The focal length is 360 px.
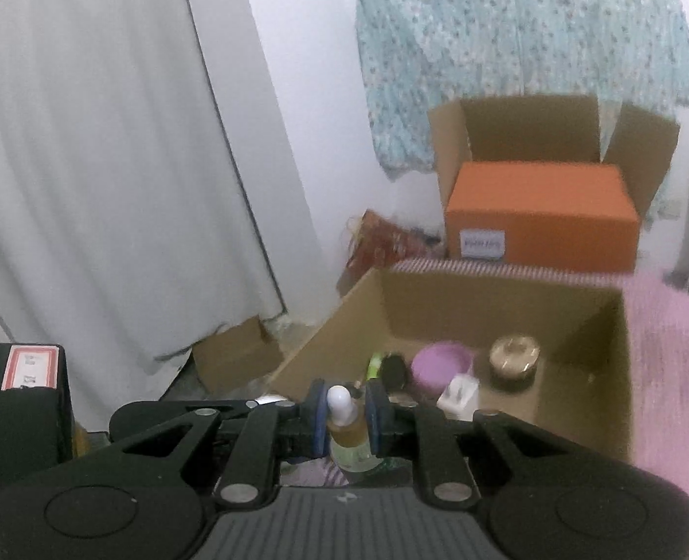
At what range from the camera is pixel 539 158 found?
2.917 ft

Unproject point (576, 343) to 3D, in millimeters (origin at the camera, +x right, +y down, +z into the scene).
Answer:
(257, 67, 342)

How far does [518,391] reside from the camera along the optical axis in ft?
1.146

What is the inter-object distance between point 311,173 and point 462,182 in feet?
1.759

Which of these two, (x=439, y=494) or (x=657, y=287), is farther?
(x=657, y=287)

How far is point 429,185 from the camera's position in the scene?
149.1 cm

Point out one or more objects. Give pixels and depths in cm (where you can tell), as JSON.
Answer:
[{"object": "purple lid", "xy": [440, 365], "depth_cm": 40.6}, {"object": "white plug", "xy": [458, 392], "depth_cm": 32.2}, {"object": "gold-capped jar", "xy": [515, 358], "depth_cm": 34.4}, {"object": "orange box", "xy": [541, 216], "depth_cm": 61.8}, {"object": "small dropper bottle", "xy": [347, 436], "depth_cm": 13.0}, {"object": "pink checked cloth", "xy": [678, 407]}]

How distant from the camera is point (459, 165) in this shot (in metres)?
0.852

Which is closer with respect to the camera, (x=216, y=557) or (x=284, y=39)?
(x=216, y=557)

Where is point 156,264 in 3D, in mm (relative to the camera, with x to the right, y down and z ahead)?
(-610, -56, 1080)

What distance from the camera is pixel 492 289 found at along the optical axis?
0.375 m

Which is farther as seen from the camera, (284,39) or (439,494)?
(284,39)

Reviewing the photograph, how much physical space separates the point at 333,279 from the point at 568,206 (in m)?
0.840

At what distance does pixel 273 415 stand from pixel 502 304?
13.72 inches

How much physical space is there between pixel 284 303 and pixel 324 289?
247 millimetres

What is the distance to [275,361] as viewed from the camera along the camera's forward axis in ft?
3.923

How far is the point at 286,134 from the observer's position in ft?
3.388

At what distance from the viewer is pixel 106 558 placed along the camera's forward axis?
0.031m
